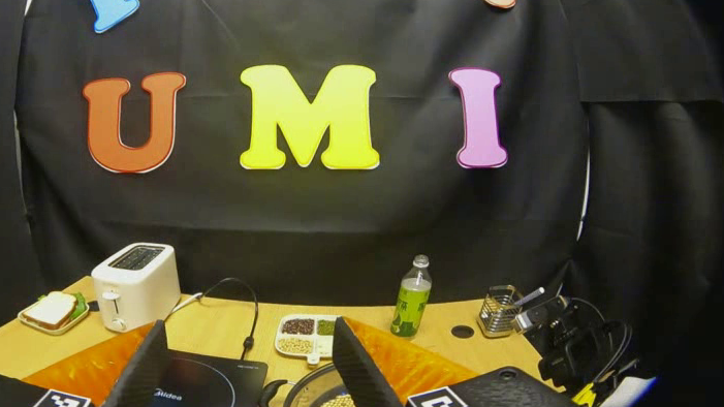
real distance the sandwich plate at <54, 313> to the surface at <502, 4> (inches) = 58.3
